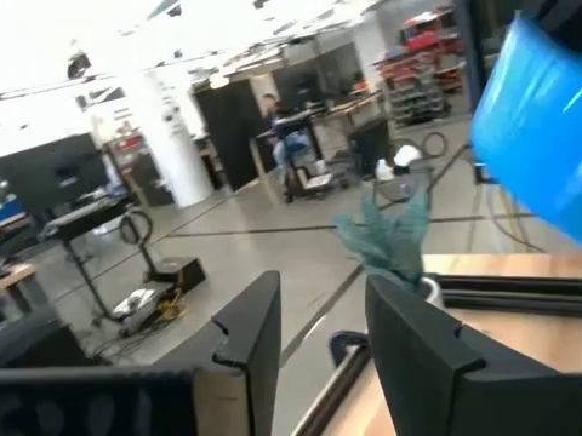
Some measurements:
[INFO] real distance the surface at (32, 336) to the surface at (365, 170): 3.36 m
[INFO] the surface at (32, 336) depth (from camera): 2.29 m
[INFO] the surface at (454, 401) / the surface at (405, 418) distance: 0.02 m
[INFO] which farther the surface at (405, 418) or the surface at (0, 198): The surface at (0, 198)
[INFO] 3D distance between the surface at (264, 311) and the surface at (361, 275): 2.70 m
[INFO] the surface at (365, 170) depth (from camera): 4.35 m
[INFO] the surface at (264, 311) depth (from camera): 0.08 m
